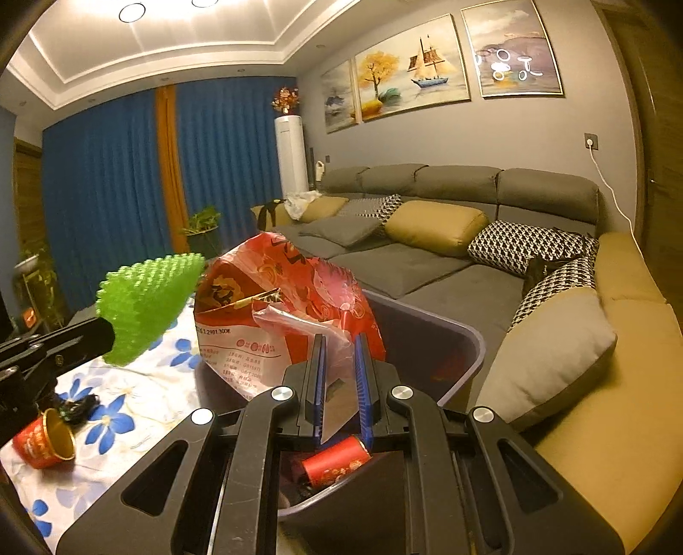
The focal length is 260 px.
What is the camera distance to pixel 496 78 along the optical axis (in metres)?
1.127

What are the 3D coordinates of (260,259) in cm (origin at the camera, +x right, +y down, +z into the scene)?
(-5.3, -1.3, 17.0)

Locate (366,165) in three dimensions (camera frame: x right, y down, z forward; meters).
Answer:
(0.274, -1.161, 2.504)

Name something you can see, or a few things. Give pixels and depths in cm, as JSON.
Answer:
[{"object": "red snack bag", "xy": [286, 308], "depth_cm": 14.4}, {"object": "grey bin", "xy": [461, 342], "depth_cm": 21.8}]

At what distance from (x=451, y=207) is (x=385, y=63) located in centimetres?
157.3

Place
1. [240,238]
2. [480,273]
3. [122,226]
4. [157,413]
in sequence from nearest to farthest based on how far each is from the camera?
[157,413]
[480,273]
[122,226]
[240,238]

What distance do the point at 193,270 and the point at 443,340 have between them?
0.724ft

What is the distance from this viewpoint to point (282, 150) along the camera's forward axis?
301.9 cm

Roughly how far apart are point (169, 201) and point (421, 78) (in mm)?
2939

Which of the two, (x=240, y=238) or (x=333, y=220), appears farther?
(x=240, y=238)

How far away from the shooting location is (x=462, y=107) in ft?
4.739

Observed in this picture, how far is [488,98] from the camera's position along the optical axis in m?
1.250

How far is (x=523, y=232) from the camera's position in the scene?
1.027 m

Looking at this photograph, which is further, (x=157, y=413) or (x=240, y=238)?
(x=240, y=238)

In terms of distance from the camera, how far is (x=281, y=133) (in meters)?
2.926

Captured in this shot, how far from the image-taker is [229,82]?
2508 millimetres

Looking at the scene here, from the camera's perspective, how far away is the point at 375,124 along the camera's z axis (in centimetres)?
219.6

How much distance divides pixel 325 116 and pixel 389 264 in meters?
2.375
